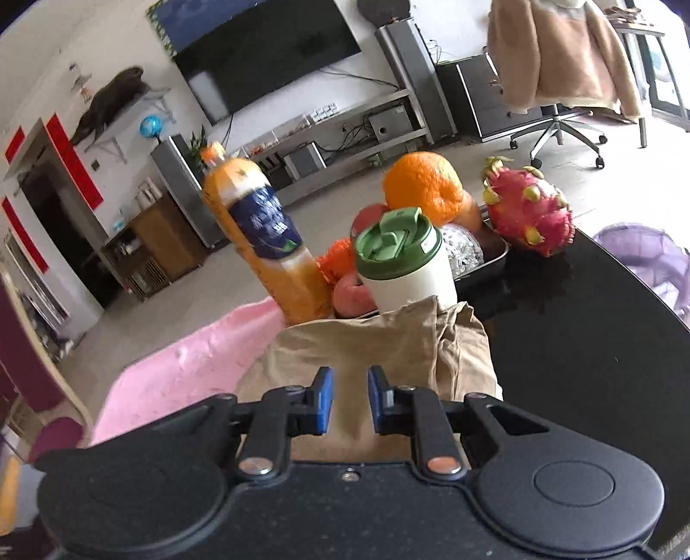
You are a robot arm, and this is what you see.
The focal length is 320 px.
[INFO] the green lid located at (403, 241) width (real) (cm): 7.8
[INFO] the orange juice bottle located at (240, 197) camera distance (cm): 35.3
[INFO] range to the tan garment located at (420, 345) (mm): 170
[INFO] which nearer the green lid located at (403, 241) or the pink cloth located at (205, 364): green lid
